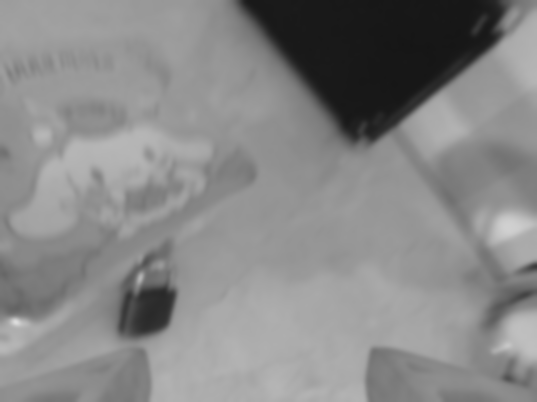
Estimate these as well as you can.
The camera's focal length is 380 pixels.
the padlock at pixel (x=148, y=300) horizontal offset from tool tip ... 0.063 m to the left
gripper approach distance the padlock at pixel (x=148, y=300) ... 0.112 m
